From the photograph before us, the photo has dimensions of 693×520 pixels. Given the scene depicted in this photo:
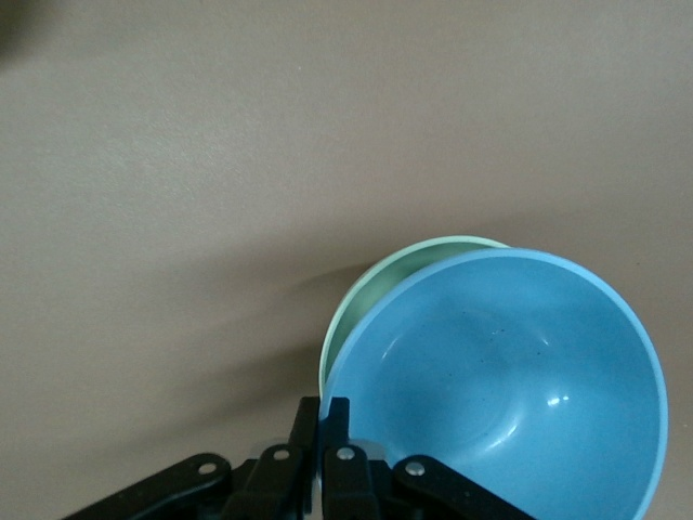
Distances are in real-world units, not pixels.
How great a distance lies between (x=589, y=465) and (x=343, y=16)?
0.242 meters

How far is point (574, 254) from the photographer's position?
269 mm

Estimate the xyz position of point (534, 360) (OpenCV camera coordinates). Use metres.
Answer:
(0.078, 0.040, 0.176)

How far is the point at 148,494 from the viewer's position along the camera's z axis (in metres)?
0.098

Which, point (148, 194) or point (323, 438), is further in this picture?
point (148, 194)

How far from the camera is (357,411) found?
17.2cm

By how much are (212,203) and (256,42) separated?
8.6 centimetres

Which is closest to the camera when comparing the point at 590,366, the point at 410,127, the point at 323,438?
the point at 323,438

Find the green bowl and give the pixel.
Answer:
(374, 293)

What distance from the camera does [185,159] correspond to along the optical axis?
219mm

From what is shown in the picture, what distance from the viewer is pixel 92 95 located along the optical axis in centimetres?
20.6

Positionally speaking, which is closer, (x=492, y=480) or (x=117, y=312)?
(x=492, y=480)

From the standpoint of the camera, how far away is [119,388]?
9.01 inches

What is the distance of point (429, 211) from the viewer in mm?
248

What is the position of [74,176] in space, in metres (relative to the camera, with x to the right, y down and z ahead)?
(-0.139, -0.045, 0.210)

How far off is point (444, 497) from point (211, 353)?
0.170 m

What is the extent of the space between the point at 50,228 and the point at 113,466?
0.444ft

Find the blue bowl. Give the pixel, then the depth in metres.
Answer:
(498, 380), 0.183 metres

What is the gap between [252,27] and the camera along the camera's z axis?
216 mm
